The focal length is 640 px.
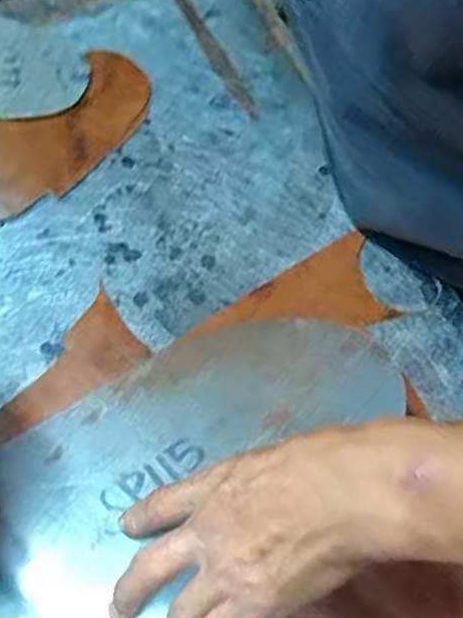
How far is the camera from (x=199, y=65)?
509 millimetres

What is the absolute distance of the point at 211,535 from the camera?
27.7cm

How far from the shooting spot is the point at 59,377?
0.394m

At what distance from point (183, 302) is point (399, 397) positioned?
150 millimetres

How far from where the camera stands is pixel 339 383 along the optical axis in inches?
15.75

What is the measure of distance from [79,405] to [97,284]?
0.086 metres

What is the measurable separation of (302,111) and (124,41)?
0.475 ft

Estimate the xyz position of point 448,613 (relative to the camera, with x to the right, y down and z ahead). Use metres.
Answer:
(0.120, 0.167, 0.333)

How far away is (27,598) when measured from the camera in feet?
1.081

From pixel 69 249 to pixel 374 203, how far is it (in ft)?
0.654

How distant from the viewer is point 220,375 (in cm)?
39.8

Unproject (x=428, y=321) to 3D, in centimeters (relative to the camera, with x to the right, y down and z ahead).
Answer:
(12.8, 0.9, 42.3)

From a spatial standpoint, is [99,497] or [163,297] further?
[163,297]

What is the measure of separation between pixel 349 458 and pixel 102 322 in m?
0.213

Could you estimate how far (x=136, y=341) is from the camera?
0.407 meters

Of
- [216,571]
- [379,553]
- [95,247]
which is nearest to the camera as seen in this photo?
[379,553]

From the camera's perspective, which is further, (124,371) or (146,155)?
(146,155)

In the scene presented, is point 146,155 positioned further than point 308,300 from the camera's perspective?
Yes

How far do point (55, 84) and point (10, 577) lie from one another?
343 millimetres

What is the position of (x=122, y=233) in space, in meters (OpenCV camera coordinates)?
(-0.073, -0.049, 0.445)

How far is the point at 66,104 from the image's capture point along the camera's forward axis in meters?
0.485

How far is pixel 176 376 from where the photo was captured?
1.299 ft

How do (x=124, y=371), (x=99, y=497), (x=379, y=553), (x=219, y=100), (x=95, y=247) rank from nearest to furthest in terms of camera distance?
(x=379, y=553) → (x=99, y=497) → (x=124, y=371) → (x=95, y=247) → (x=219, y=100)
